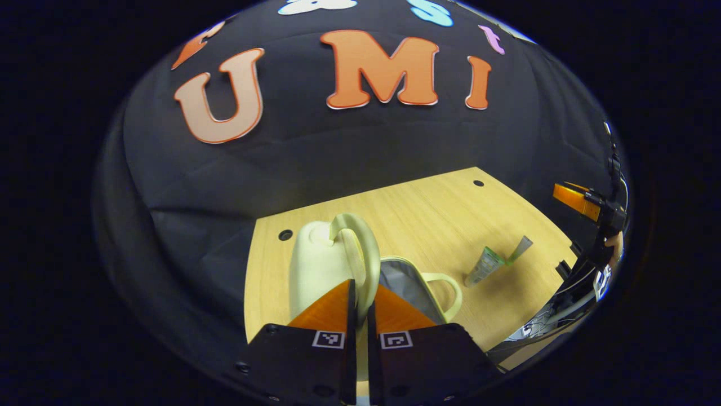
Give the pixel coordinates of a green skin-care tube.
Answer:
[487,265]

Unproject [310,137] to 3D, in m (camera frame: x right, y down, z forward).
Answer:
(-0.151, -0.240, 0.501)

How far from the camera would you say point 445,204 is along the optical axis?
2.077 feet

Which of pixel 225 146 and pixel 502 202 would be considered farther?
pixel 502 202

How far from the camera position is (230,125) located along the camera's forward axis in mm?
373

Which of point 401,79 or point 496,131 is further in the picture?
point 496,131

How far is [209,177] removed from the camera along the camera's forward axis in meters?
0.461

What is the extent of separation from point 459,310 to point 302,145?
2.225 ft

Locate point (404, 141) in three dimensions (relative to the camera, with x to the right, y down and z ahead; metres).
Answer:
(0.165, -0.269, 0.603)

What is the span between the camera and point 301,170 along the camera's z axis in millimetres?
584

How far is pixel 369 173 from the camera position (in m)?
0.675

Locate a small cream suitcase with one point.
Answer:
(315,265)

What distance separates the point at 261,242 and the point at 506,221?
904 mm

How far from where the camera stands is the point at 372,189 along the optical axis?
2.428 ft

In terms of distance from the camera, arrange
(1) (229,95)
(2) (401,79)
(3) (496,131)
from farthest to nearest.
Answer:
(3) (496,131) → (2) (401,79) → (1) (229,95)

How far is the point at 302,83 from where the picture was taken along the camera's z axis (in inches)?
14.06

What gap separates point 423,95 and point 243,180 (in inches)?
27.13

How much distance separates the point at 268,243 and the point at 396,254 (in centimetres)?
42.9

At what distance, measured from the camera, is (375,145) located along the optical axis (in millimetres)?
590
